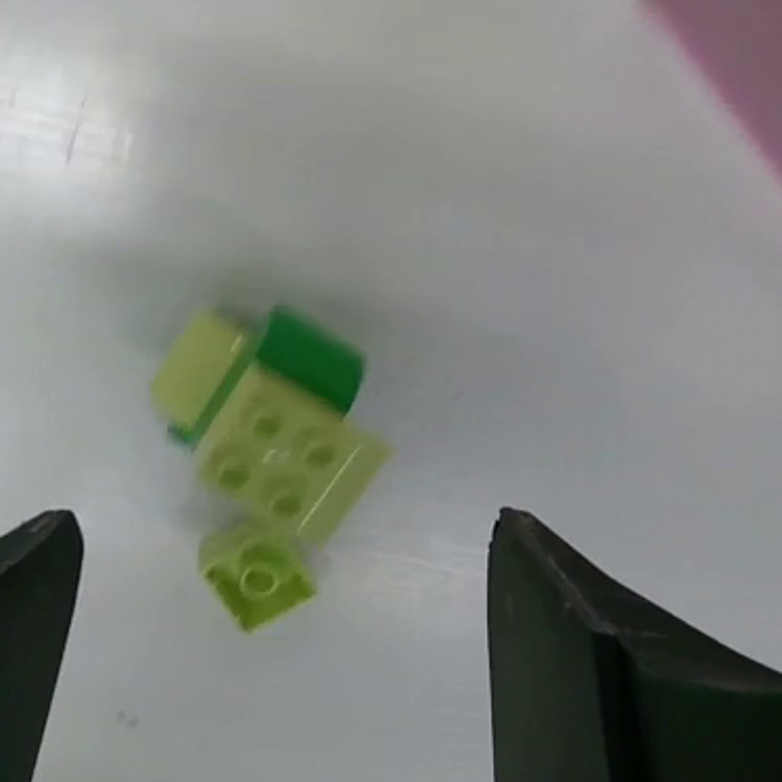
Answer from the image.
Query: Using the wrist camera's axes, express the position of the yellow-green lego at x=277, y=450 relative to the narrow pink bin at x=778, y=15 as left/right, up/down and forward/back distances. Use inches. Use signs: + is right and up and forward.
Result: (-5.3, -4.6, -0.3)
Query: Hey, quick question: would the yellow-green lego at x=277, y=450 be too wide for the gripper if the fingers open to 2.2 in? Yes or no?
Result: No
